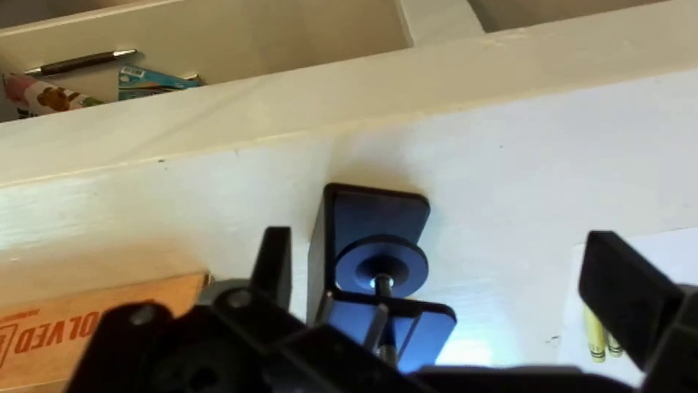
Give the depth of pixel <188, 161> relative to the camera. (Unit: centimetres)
24.4 centimetres, roughly.

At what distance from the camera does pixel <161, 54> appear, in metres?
Roughly 0.603 metres.

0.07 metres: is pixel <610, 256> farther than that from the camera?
yes

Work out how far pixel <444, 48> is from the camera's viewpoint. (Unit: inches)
Estimated at 10.7 inches.

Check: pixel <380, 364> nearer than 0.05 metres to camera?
no

